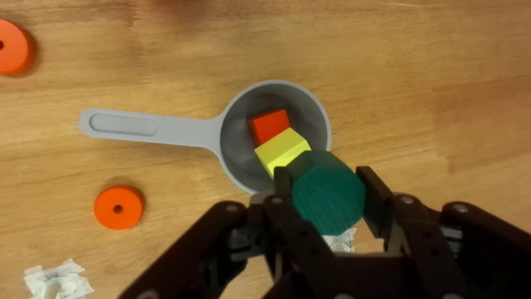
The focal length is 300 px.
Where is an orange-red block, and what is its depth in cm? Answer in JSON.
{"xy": [271, 125], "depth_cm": 24.1}
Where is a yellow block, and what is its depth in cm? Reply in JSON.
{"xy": [283, 149], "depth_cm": 21.7}
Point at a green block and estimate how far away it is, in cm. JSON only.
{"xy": [327, 203], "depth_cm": 15.6}
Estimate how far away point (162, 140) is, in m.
0.200
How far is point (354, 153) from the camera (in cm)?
30.4
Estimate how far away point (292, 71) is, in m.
0.275
